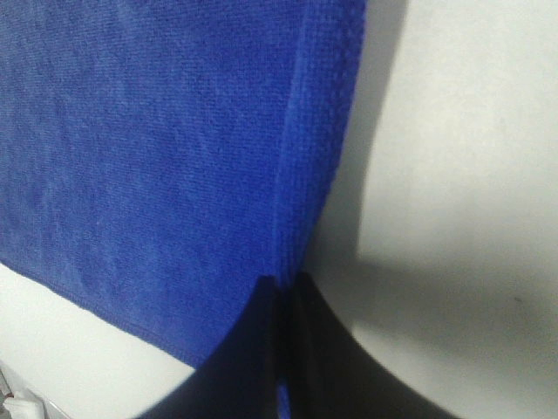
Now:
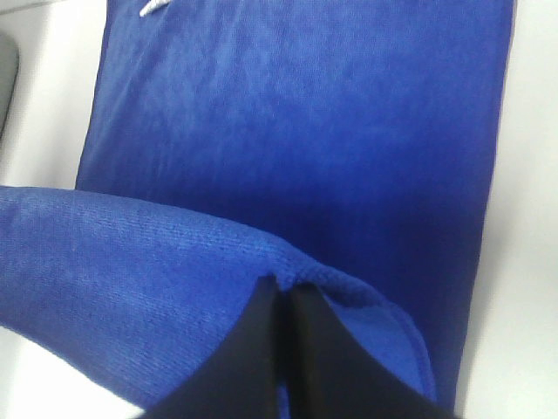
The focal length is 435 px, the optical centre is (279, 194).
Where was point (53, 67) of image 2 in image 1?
out of view
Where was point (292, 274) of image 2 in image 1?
moved
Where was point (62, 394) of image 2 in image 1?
out of view
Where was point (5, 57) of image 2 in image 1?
out of view
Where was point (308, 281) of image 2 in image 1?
on the gripper
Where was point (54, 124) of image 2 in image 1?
out of view
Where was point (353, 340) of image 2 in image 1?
on the gripper
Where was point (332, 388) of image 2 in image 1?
on the gripper
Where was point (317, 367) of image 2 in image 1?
on the gripper
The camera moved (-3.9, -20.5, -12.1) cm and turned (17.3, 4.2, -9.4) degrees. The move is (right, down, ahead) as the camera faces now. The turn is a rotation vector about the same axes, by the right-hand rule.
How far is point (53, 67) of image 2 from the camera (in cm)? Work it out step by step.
Match in image 1: out of view, so can't triangulate
Depth by eye ≈ 40.3 cm
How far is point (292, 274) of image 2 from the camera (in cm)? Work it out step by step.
Match in image 1: it moved, so can't triangulate
Depth by eye ≈ 11.6 cm
